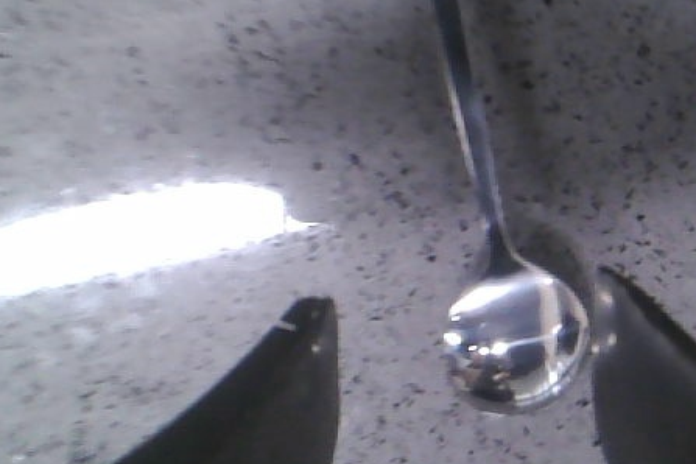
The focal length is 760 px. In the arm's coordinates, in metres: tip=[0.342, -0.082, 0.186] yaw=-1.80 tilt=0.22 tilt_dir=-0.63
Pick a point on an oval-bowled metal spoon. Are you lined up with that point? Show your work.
Oval-bowled metal spoon: pixel (517, 323)
Going straight down, the gripper lands at: (446, 224)
Gap right in the picture ≈ 0.017 m
Gap up in the picture ≈ -0.027 m
Picture right, in the arm's axes = (cos(yaw), sin(yaw)) = (cos(-1.80), sin(-1.80)) = (-0.227, -0.974)
Picture up, in the arm's axes = (-sin(yaw), cos(yaw)) = (0.974, -0.227)
Move = gap right · picture right + gap up · picture up = 0.017 · (-0.227, -0.974) + (-0.027) · (0.974, -0.227) = (-0.030, -0.010) m
New position = tip + move = (0.342, -0.082) + (-0.030, -0.010) = (0.312, -0.092) m
Length of the move = √((-0.030)² + (-0.010)²) = 0.032 m
Lined up (within 0.02 m)? 0.032 ≥ 0.02, so no
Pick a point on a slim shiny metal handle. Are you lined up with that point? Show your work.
Slim shiny metal handle: pixel (466, 111)
Going straight down, the gripper lands at: (446, 224)
Gap right in the picture ≈ 0.006 m
Gap up in the picture ≈ 0.028 m
Picture right, in the arm's axes = (cos(yaw), sin(yaw)) = (cos(-1.80), sin(-1.80)) = (-0.227, -0.974)
Picture up, in the arm's axes = (-sin(yaw), cos(yaw)) = (0.974, -0.227)
Move = gap right · picture right + gap up · picture up = 0.006 · (-0.227, -0.974) + 0.028 · (0.974, -0.227) = (0.026, -0.012) m
New position = tip + move = (0.342, -0.082) + (0.026, -0.012) = (0.368, -0.094) m
Length of the move = √(0.026² + (-0.012)²) = 0.029 m
Lined up (within 0.02 m)? 0.029 ≥ 0.02, so no
